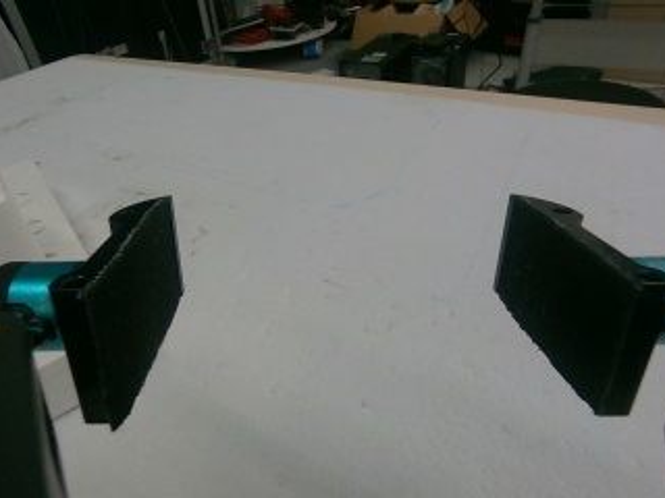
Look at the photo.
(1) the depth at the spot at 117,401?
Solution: It's roughly 7.6cm from the lens.
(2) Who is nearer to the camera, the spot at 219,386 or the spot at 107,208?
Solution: The spot at 219,386 sits closer.
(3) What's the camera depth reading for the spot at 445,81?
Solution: Estimated at 166.4cm.
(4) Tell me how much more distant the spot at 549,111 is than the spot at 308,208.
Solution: Around 9.5cm, I think.
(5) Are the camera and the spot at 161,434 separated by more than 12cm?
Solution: yes
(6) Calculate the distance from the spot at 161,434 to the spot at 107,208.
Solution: Just about 19.5cm.
